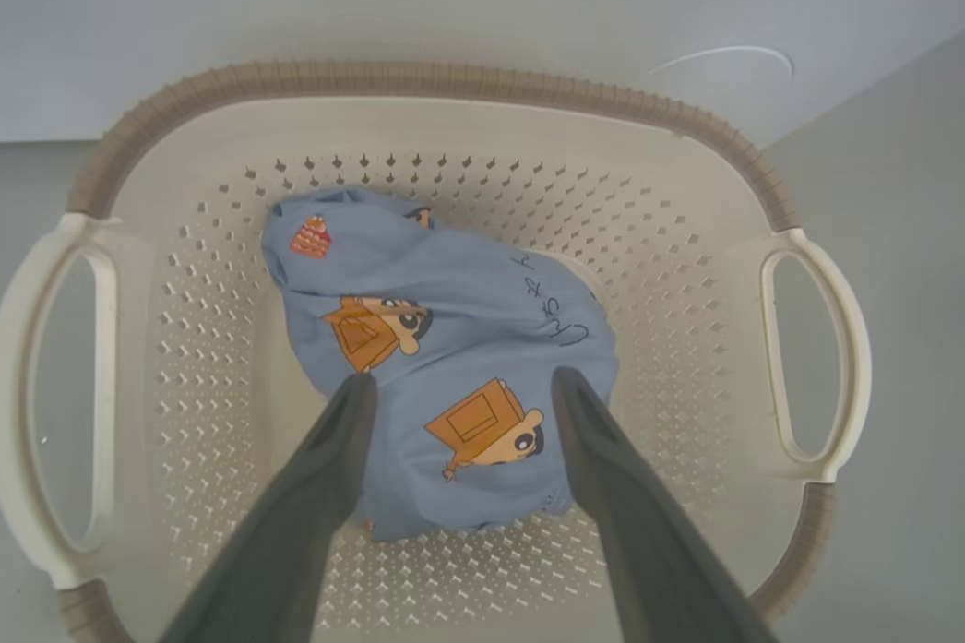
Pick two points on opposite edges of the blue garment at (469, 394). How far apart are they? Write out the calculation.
Physical span: about 15.6 cm
Endpoints: (409, 200), (509, 522)
Apparent span = sqrt((509 - 409)^2 + (522 - 200)^2) = 337 px
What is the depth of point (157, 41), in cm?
17.0
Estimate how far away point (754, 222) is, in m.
0.20
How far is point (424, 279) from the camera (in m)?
0.19
